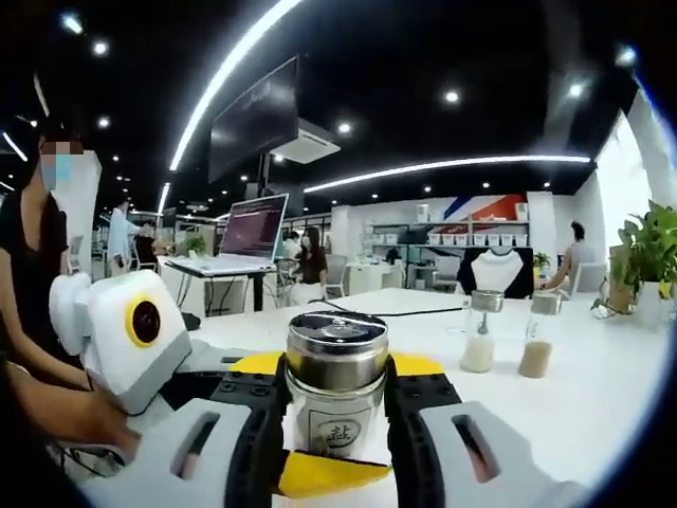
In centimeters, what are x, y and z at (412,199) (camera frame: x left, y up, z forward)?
(-202.2, 144.9, 561.0)

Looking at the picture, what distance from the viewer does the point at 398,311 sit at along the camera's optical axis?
65.6cm

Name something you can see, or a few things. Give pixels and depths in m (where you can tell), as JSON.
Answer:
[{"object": "seasoning bottle", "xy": [336, 397], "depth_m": 0.082}, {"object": "white table", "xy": [604, 393]}]

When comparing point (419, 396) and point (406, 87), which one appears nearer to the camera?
point (419, 396)

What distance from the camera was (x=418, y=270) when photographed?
5017 millimetres

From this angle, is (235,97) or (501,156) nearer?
(235,97)

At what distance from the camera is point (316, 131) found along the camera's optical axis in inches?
110.43

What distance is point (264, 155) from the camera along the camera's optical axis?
2.661 feet

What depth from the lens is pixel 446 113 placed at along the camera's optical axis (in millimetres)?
2430

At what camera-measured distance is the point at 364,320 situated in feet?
0.358

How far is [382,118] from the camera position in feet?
9.196

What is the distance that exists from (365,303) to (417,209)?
5.016 meters

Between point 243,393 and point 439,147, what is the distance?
14.221 ft

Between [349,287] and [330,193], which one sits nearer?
[349,287]

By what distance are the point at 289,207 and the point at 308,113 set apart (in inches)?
69.23

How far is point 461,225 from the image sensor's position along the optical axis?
458.2cm

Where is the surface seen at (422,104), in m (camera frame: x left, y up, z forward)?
(-1.155, 2.001, 2.337)

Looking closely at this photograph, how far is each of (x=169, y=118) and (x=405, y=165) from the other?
13.866 ft
